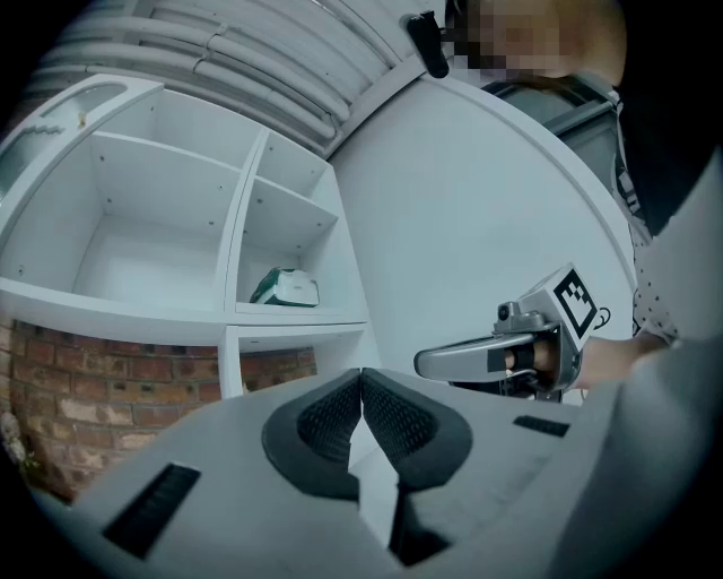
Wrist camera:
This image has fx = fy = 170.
In this image, the depth of point (234, 364) is roughly 175 mm.
Point (402, 363) has a depth from the camera of 660 mm.
Point (458, 216) sits 573 mm from the camera.
The range from the camera to point (243, 321) is 202 mm.
In the real scene, point (402, 363) and point (393, 139) are separated by 1222 mm, point to point.
From where the picture was taken, point (425, 158) is about 684 mm away.
The direct distance between point (234, 364) and point (425, 158) works out to 1003 mm.
Depth-wise, of point (393, 139) and point (481, 314), the nearer is point (481, 314).
